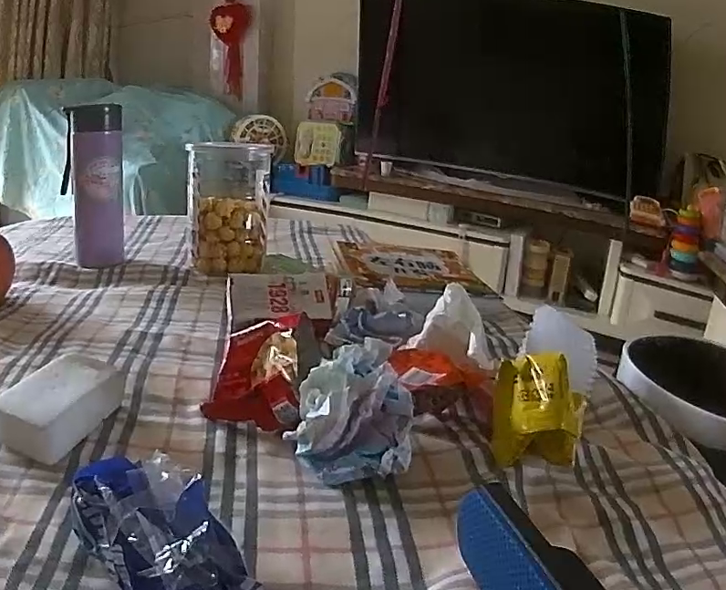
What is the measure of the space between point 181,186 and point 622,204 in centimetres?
157.6

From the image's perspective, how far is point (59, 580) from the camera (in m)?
0.20

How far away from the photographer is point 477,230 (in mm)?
1904

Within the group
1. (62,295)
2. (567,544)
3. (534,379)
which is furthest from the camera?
(62,295)

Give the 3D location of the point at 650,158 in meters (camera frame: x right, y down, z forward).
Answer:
(0.997, -0.459, 1.692)

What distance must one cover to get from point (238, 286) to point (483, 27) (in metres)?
1.69

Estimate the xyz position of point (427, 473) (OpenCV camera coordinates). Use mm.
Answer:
(41, 104, 323)

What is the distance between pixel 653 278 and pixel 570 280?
0.33 m

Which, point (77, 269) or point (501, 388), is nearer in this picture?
point (501, 388)

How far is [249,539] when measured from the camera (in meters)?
0.25

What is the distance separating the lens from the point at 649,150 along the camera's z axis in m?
1.69

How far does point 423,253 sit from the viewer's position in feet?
2.32

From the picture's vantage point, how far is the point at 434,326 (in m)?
0.38

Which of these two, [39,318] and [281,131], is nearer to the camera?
[39,318]

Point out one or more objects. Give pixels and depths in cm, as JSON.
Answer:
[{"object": "television", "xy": [511, 96], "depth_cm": 184.0}]

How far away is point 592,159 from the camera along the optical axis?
5.833ft

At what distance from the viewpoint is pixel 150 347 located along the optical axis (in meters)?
0.43

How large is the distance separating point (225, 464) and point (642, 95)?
187.3 centimetres
